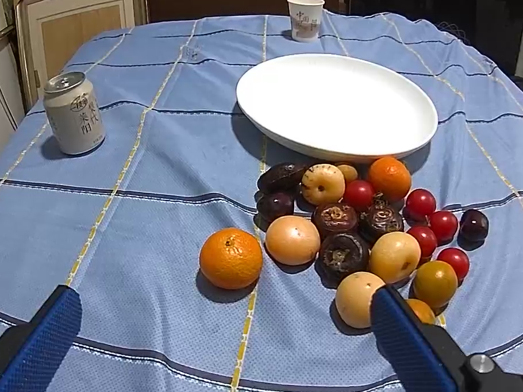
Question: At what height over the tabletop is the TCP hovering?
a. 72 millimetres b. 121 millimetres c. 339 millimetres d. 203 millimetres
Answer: b.

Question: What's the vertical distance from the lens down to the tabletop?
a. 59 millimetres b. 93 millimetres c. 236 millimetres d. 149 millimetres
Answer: c.

